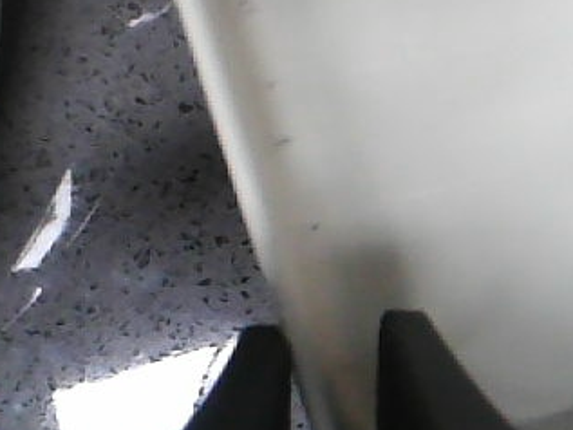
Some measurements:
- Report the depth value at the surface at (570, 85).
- 13.2 centimeters
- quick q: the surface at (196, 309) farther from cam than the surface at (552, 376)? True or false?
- True
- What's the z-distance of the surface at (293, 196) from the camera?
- 13.1 centimeters
